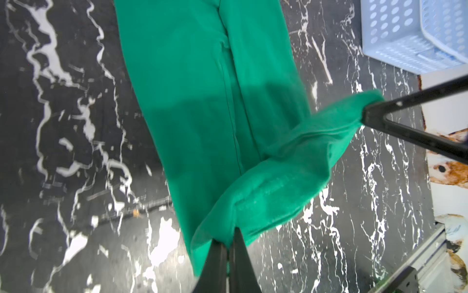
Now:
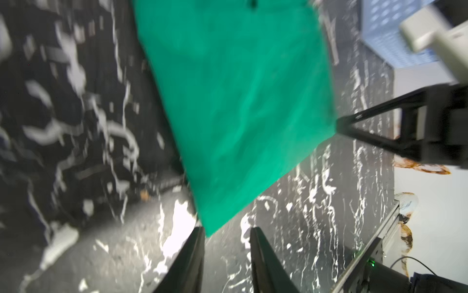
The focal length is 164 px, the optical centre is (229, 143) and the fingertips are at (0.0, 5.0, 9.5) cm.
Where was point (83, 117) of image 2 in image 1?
[92, 156]
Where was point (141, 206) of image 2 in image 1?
[133, 221]
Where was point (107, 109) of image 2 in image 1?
[109, 150]
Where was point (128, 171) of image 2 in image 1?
[124, 194]
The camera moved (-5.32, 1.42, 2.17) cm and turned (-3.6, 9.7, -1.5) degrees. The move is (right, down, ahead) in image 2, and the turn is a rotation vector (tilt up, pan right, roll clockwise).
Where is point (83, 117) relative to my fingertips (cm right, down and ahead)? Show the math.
Match in image 1: (92, 156)
Lens distortion: small
Without the rotation = (92, 156) rotated by (3.6, -9.7, 1.5) degrees = (37, 142)
Shift in x = 37 - 83 = -46 px
Pixels from centre = 37 - 229 = -192 px
Depth = (focal length * move right - pixels from centre * move ahead) / shift = (164 * (-5.32) - (-192) * 2.17) / (-46) = (-872.48 - (-416.64)) / (-46) = -455.84 / (-46) = 9.9 cm
Right of the camera = (x - centre x) * depth / focal length = (83 - 229) * 9.9 / 164 = -8.8 cm
Down from the camera = (y - centre y) * depth / focal length = (117 - 143) * 9.9 / 164 = -1.6 cm
Offset = (right, down, depth) - fingertips = (-8.8, -1.6, 9.9) - (0.0, 5.0, 9.5) = (-8.8, -6.6, 0.4) cm
Is that point where the fingertips would close? no
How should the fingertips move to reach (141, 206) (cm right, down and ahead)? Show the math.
Match in image 1: (133, 221)
Lens distortion: small
Without the rotation = (133, 221) rotated by (3.6, -9.7, 1.5) degrees = (93, 214)
Shift in x = 93 - 141 = -48 px
Pixels from centre = 93 - 229 = -136 px
Depth = (focal length * move right - pixels from centre * move ahead) / shift = (164 * (-5.32) - (-136) * 2.17) / (-48) = (-872.48 - (-295.12)) / (-48) = -577.36 / (-48) = 12.0 cm
Right of the camera ≈ -6.4 cm
Down from the camera ≈ 4.3 cm
Offset = (right, down, depth) - fingertips = (-6.4, 4.3, 12.0) - (0.0, 5.0, 9.5) = (-6.4, -0.7, 2.5) cm
Is that point where the fingertips would close? no
